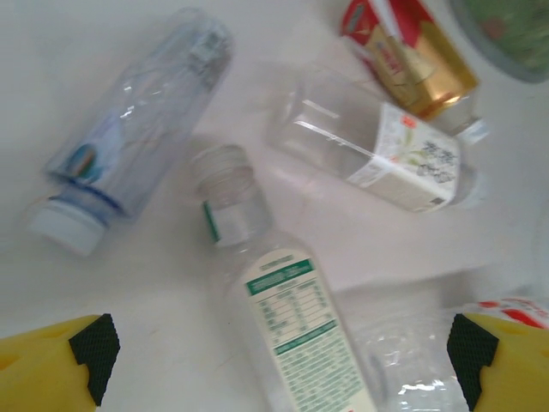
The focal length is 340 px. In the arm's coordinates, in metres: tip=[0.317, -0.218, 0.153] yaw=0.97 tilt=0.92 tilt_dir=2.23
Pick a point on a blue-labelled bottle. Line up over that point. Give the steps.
Blue-labelled bottle: at (141, 120)
Spot straight below the gripper: (199, 343)
Gap right in the picture ≈ -0.052 m
Gap up in the picture ≈ 0.120 m
Picture right, in the arm's axes = (cos(yaw), sin(yaw)) = (cos(0.97), sin(0.97)) = (0.565, 0.825)
Picture up, in the arm's axes = (-sin(yaw), cos(yaw)) = (-0.825, 0.565)
Move = gap right × picture right + gap up × picture up = -0.052 × (0.565, 0.825) + 0.120 × (-0.825, 0.565) = (-0.128, 0.025) m
Goal = tip + move = (0.317, -0.218) + (-0.128, 0.025) = (0.189, -0.193) m
Distance to move = √((-0.128)² + 0.025²) = 0.130 m
Lined up before moving (within 0.02 m)? 0.130 ≥ 0.02, so no
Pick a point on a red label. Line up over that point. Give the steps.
Red label: at (412, 56)
Spot straight below the gripper: (199, 343)
Gap right in the picture ≈ 0.163 m
Gap up in the picture ≈ 0.241 m
Picture right, in the arm's axes = (cos(yaw), sin(yaw)) = (cos(0.97), sin(0.97)) = (0.565, 0.825)
Picture up, in the arm's axes = (-sin(yaw), cos(yaw)) = (-0.825, 0.565)
Move = gap right × picture right + gap up × picture up = 0.163 × (0.565, 0.825) + 0.241 × (-0.825, 0.565) = (-0.107, 0.271) m
Goal = tip + move = (0.317, -0.218) + (-0.107, 0.271) = (0.210, 0.053) m
Distance to move = √((-0.107)² + 0.271²) = 0.291 m
Lined up before moving (within 0.02 m)? 0.291 ≥ 0.02, so no
